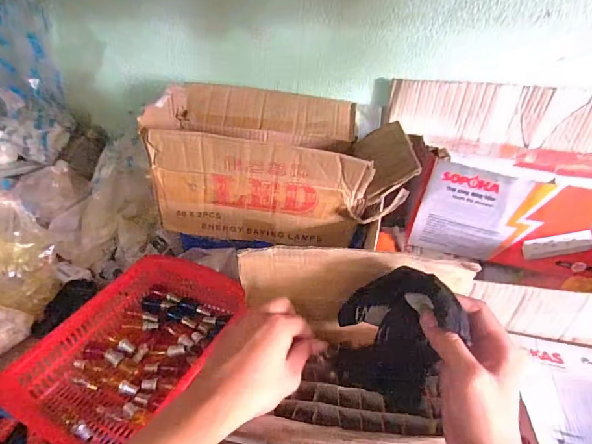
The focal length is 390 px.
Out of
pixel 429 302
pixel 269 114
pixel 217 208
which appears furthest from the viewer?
pixel 269 114

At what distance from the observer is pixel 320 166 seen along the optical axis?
0.48 meters

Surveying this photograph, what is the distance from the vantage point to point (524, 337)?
0.45 metres

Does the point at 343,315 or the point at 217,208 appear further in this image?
the point at 217,208

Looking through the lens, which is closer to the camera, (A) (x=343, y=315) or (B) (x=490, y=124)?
(A) (x=343, y=315)

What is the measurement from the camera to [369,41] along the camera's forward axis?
0.60m

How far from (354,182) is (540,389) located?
0.29 m

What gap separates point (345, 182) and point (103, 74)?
1.655ft

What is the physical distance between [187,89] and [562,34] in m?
0.52

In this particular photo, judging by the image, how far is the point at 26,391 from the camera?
433 millimetres

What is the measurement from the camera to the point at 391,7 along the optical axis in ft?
1.88

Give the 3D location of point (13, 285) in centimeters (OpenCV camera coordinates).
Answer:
(-43.1, 9.7, 55.6)

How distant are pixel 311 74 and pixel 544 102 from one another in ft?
1.11

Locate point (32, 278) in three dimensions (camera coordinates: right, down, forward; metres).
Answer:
(-0.403, 0.087, 0.559)

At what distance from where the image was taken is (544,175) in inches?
19.35

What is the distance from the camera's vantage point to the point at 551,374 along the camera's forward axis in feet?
1.34

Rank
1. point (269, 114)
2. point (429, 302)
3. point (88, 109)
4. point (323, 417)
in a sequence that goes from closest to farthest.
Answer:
point (429, 302), point (323, 417), point (269, 114), point (88, 109)

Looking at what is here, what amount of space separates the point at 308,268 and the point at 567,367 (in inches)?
11.69

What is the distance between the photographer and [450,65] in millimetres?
606

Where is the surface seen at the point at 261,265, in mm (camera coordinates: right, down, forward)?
(-39, 50, 423)

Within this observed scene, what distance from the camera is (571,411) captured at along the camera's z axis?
1.238ft

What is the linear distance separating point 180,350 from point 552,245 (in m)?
0.51
